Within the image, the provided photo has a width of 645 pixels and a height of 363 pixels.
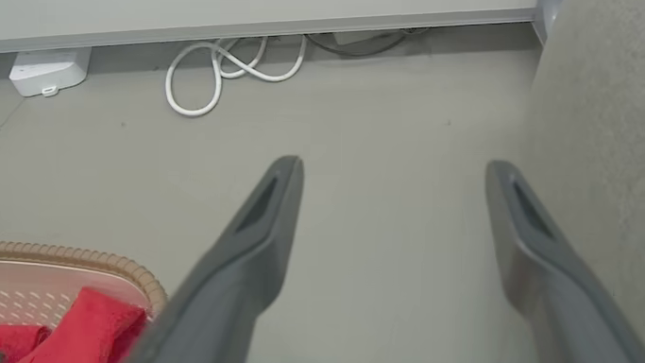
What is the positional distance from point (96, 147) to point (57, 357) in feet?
1.320

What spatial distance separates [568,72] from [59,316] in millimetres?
415

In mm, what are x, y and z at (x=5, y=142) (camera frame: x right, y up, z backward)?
(-418, 54, -672)

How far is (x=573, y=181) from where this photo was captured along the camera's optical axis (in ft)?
0.741

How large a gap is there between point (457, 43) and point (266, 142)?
12.26 inches

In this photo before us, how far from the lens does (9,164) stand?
2.106 ft

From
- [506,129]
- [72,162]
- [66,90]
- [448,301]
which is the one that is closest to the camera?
[448,301]

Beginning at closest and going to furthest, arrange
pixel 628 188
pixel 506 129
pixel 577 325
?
1. pixel 577 325
2. pixel 628 188
3. pixel 506 129

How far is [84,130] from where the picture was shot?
0.659 m

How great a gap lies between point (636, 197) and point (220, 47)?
64.0 centimetres

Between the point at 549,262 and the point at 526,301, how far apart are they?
0.41 inches

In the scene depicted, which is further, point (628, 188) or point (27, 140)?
point (27, 140)

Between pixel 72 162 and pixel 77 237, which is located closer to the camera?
pixel 77 237

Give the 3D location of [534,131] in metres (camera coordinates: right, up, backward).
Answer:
(0.148, 0.034, -0.304)

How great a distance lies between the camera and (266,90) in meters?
0.653

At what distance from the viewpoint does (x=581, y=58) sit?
220 mm

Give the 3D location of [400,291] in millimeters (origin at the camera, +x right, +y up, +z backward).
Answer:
(74, -104, -441)

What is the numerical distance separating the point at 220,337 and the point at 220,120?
0.579 metres

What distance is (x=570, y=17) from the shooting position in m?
0.246

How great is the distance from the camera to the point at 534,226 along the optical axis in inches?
3.20

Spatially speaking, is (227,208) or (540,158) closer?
(540,158)

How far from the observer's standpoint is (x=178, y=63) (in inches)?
28.35

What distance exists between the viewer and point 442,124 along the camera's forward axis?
1.840 ft
